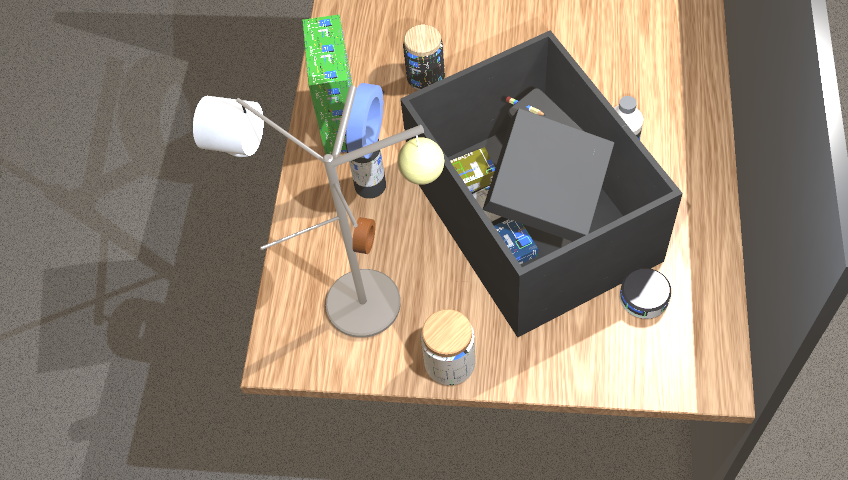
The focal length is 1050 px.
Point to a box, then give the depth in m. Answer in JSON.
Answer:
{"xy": [548, 176], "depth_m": 1.715}

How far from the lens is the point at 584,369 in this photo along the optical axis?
1759mm

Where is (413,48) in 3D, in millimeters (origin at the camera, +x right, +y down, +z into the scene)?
(-20, -363, 1988)

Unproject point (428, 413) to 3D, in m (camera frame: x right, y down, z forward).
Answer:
(0.010, 0.395, 2.391)

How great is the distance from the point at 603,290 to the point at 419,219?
361mm

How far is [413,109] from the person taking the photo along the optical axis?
70.28 inches

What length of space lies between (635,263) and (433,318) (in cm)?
37.4

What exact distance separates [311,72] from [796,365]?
94.1 centimetres

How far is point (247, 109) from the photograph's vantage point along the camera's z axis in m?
1.508

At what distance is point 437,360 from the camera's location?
167.5 centimetres

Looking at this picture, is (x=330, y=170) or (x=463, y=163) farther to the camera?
(x=463, y=163)

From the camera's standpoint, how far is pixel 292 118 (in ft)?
6.791

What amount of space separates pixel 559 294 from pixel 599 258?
0.303ft

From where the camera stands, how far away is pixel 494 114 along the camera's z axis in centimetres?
195.8

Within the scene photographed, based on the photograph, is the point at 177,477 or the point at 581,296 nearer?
the point at 581,296

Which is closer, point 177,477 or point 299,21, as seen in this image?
point 177,477

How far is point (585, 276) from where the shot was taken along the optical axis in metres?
1.734

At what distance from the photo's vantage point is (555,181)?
5.626ft
